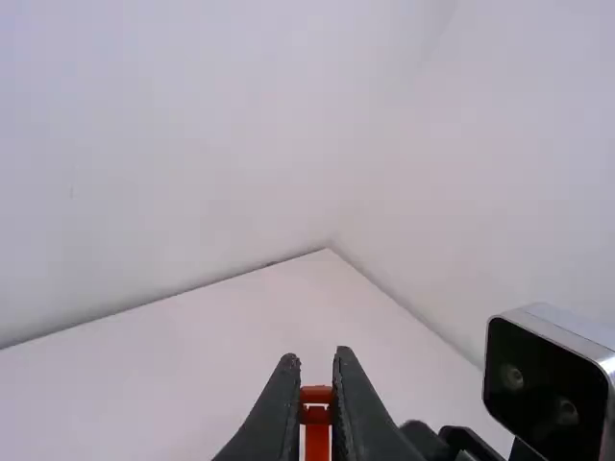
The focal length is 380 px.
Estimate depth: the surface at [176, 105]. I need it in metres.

From the lens, the surface at [176, 105] is about 0.441 m away.

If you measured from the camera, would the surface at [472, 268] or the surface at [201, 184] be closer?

Of the surface at [472, 268] and the surface at [201, 184], the camera is closer to the surface at [201, 184].

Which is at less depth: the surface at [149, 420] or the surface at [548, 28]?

From the camera's viewpoint, the closer of the surface at [149, 420] and the surface at [548, 28] is the surface at [149, 420].

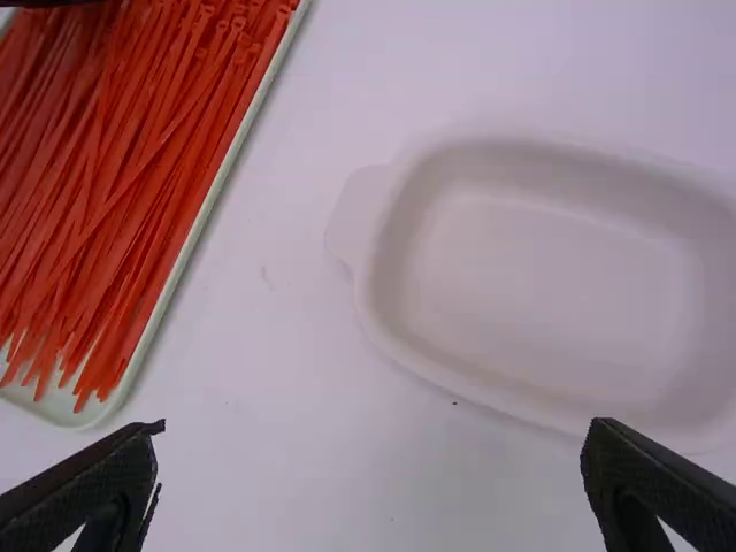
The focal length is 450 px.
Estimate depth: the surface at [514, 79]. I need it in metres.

From the lens, the surface at [514, 79] is about 0.300 m away.

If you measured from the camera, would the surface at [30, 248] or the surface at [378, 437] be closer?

Of the surface at [30, 248] and the surface at [378, 437], the camera is closer to the surface at [378, 437].

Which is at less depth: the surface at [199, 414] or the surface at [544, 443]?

From the camera's viewpoint, the closer of the surface at [199, 414] and the surface at [544, 443] is the surface at [544, 443].

